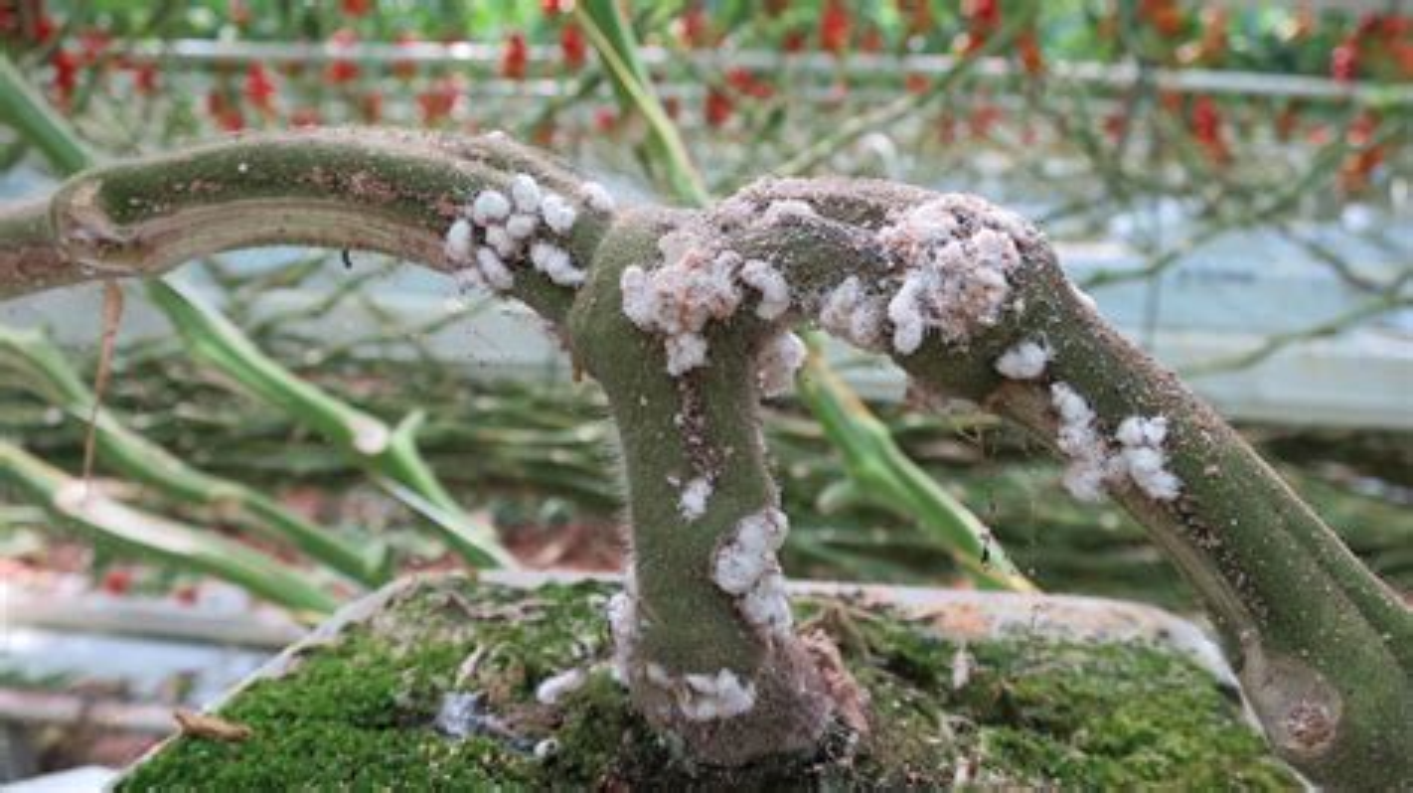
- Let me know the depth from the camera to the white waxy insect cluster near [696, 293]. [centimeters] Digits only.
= 24.6
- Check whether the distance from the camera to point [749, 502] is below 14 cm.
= No
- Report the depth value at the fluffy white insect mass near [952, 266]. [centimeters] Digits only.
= 23.9
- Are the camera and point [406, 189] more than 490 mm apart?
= No
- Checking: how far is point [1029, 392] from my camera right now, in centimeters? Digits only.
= 24.5
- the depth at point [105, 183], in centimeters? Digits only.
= 26.7
